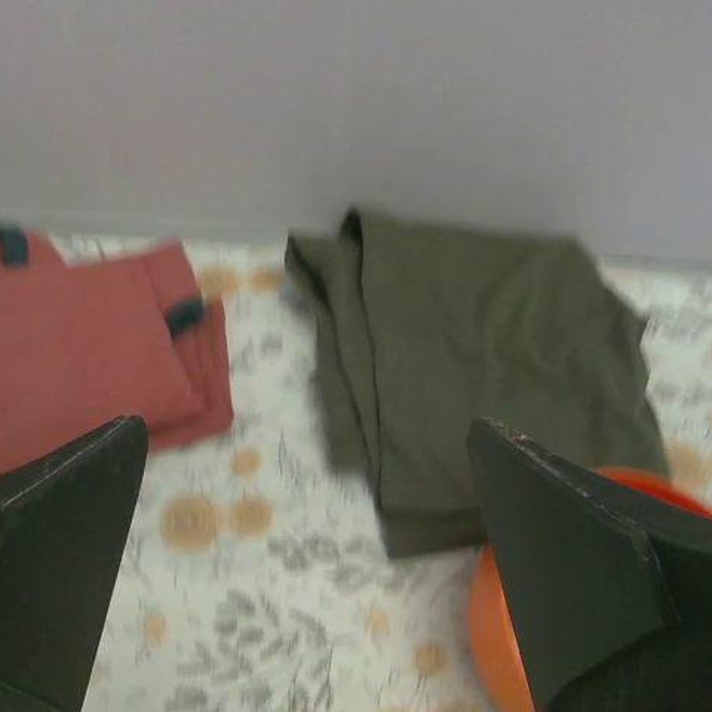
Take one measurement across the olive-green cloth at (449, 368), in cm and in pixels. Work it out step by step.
Physical size ≈ 25.7 cm
Edges: (321, 398), (644, 324)
Size in pixels = sqrt((644 - 321)^2 + (398 - 324)^2) = 331 px
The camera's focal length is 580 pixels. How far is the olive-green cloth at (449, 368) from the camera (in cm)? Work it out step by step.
Depth = focal length * physical size / size in pixels = 580 * 25.7 / 331 = 45.0 cm
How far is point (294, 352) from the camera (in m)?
0.463
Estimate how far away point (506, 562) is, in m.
0.123
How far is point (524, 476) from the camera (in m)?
0.113
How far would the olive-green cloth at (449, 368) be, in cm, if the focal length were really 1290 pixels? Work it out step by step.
Depth = focal length * physical size / size in pixels = 1290 * 25.7 / 331 = 100.2 cm
